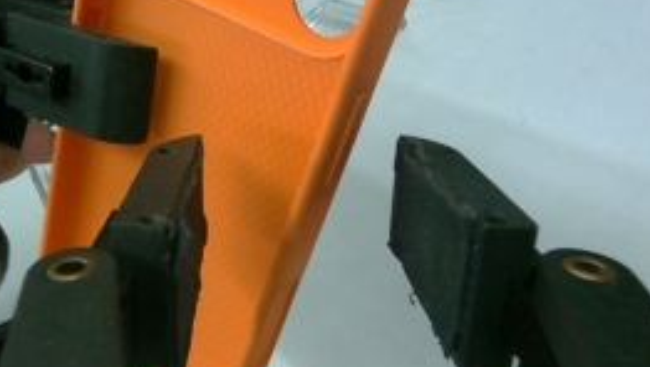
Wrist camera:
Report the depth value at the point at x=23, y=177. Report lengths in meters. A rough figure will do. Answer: ~0.44 m
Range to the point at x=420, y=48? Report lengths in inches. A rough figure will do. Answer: ~14 in
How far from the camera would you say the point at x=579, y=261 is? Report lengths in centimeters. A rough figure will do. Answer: ~8 cm
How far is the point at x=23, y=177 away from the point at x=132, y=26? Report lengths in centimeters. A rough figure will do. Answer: ~38 cm
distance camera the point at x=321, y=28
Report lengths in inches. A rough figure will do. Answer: ~16 in
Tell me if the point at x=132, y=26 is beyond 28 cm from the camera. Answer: no
